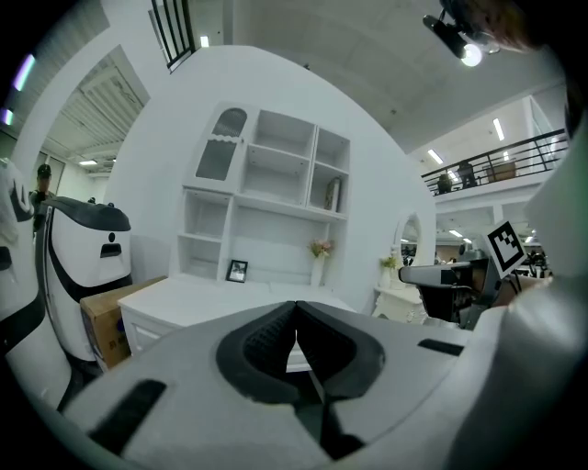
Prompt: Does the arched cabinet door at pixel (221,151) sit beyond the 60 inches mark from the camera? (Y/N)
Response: N.

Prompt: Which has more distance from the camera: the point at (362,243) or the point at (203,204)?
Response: Looks like the point at (362,243).

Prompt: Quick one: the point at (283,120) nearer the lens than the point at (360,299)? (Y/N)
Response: Y.

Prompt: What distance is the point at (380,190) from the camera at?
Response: Estimated at 49.3 inches.

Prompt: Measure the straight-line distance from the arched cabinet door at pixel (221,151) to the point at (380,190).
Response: Close to 56.0 inches.

